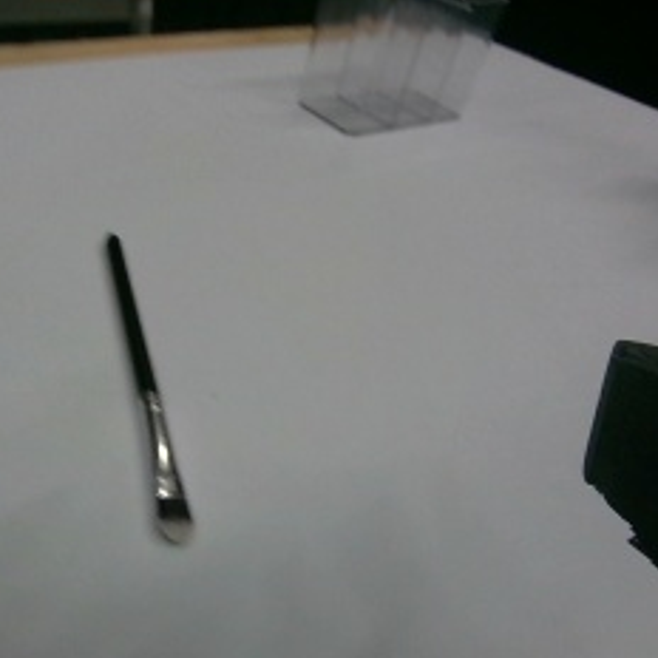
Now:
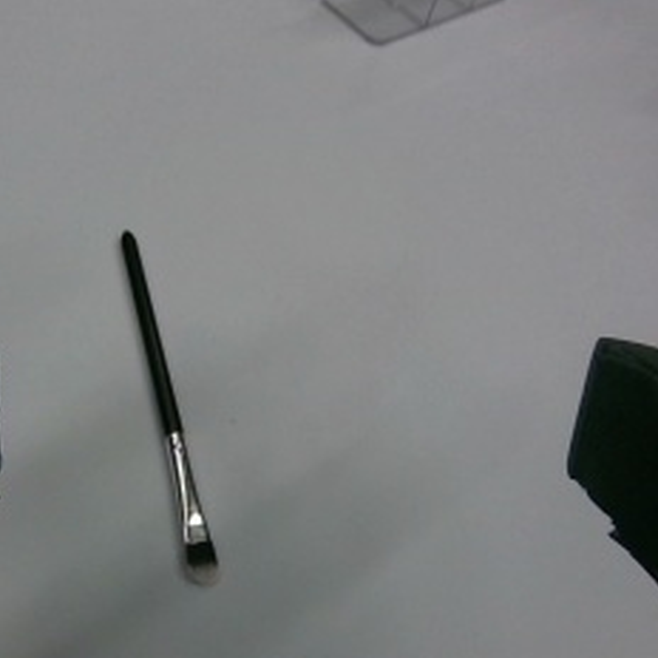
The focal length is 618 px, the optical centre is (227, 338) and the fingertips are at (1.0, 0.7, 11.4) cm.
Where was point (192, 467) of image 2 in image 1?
[168, 430]
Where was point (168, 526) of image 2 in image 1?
[140, 483]
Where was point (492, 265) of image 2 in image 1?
[466, 296]
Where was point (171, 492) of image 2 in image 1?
[143, 450]
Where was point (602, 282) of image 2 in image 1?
[576, 316]
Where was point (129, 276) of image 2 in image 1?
[112, 270]
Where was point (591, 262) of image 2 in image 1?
[563, 301]
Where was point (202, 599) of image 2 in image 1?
[174, 560]
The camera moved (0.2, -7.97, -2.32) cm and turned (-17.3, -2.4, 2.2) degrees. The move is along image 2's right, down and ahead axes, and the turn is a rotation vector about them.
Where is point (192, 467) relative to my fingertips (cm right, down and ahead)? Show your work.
In image 1: (168, 430)
Lens distortion: small
Corrected for the turn = (168, 430) rotated by (17.3, 2.4, -2.2) degrees = (194, 244)
Shift in y = 244 − 467 = -223 px
Pixels from centre = 244 − 338 = -94 px
Depth = (focal length × move down − pixels from centre × move ahead) ÷ shift = (618 × (-7.97) − (-94) × (-2.32)) ÷ (-223) = (-4925.46 − 218.08) ÷ (-223) = -5143.54 ÷ (-223) = 23.1 cm
Right of the camera = (x − centre x) × depth ÷ focal length = (192 − 227) × 23.1 ÷ 618 = -1.3 cm
Down from the camera = (y − centre y) × depth ÷ focal length = (467 − 338) × 23.1 ÷ 618 = 4.8 cm
From the fingertips = (right, down, depth) − fingertips = (-1.3, 4.8, 23.1) − (1.0, 0.7, 11.4) = (-2.3, 4.1, 11.7) cm
Between the fingers? no
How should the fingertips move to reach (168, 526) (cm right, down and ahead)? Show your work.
In image 1: (140, 483)
Lens distortion: small
Corrected for the turn = (140, 483) rotated by (17.3, 2.4, -2.2) degrees = (170, 296)
Shift in y = 296 − 526 = -230 px
Pixels from centre = 296 − 338 = -42 px
Depth = (focal length × move down − pixels from centre × move ahead) ÷ shift = (618 × (-7.97) − (-42) × (-2.32)) ÷ (-230) = (-4925.46 − 97.44) ÷ (-230) = -5022.9 ÷ (-230) = 21.8 cm
Right of the camera = (x − centre x) × depth ÷ focal length = (168 − 227) × 21.8 ÷ 618 = -2.1 cm
Down from the camera = (y − centre y) × depth ÷ focal length = (526 − 338) × 21.8 ÷ 618 = 6.6 cm
From the fingertips = (right, down, depth) − fingertips = (-2.1, 6.6, 21.8) − (1.0, 0.7, 11.4) = (-3.1, 5.9, 10.4) cm
Between the fingers? no
